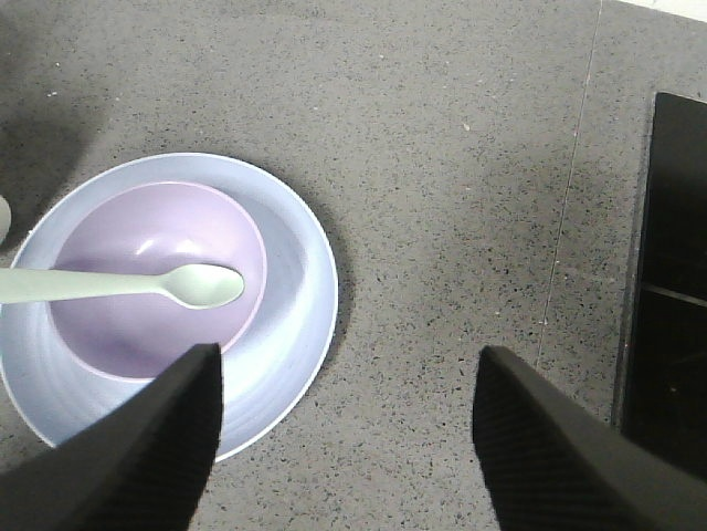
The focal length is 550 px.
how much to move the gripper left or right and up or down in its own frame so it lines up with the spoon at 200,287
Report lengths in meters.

left by 0.104 / down by 0.093

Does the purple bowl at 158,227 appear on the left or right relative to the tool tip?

left

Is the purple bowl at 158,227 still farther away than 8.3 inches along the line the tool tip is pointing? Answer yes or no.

yes

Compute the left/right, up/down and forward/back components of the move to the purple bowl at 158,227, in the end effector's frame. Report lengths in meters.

left by 0.140 / down by 0.061 / forward by 0.283

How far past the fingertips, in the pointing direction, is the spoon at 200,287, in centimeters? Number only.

24.8

